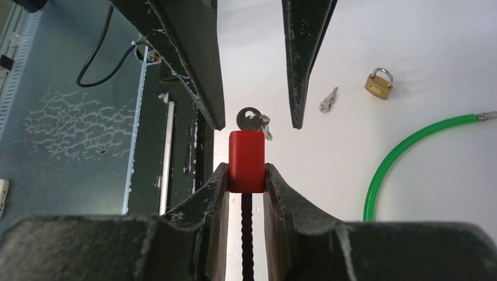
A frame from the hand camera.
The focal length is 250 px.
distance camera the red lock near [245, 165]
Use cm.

The red lock near [245, 165] sits about 12.2 centimetres away.

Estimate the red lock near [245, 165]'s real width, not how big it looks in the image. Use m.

Looks like 0.017 metres.

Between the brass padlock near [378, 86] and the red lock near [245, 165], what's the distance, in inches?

Looks like 12.6 inches.

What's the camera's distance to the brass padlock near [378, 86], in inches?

I'd estimate 14.3 inches.

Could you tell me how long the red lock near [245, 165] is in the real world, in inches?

I'd guess 1.2 inches.

